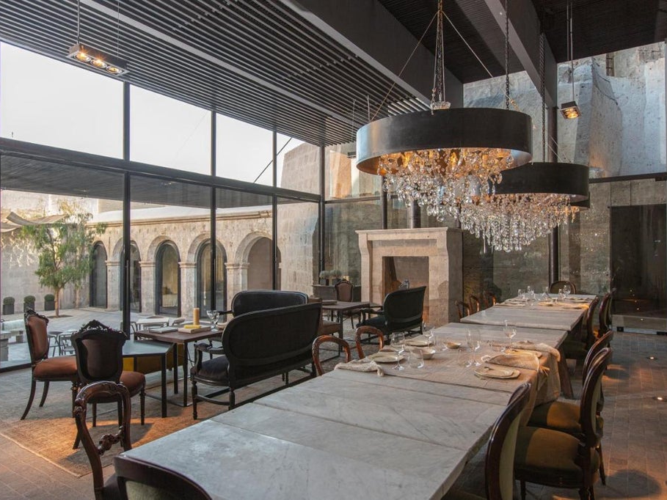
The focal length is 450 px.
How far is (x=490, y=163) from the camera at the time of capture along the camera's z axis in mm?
3509

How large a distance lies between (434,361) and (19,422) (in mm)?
3654

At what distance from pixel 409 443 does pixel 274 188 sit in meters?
8.64

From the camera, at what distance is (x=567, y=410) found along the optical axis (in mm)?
2801

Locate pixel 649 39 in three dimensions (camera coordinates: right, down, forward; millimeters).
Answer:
(5150, -3428, 7431)

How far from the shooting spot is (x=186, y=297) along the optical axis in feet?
27.9

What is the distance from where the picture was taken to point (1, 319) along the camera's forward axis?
18.6ft

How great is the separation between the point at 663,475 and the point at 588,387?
1485mm

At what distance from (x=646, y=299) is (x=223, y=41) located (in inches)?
340

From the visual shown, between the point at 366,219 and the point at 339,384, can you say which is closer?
the point at 339,384

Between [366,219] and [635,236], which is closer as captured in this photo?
[635,236]

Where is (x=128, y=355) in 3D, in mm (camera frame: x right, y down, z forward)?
(-1739, 893, 3768)

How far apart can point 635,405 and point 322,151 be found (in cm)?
838

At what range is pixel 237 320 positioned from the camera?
3.73 meters

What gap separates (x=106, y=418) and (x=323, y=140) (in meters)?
7.97

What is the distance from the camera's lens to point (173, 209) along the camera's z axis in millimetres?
8371

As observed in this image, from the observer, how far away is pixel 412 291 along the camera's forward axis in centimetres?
689

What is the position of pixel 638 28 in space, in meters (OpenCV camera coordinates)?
(4.71, -3.42, 7.04)

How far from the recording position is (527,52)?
6.17m

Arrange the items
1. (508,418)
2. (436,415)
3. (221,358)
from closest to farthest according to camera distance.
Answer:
(508,418), (436,415), (221,358)

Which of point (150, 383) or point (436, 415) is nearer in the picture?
point (436, 415)

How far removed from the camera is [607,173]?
9587 millimetres

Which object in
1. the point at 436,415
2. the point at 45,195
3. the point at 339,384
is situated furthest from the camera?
the point at 45,195
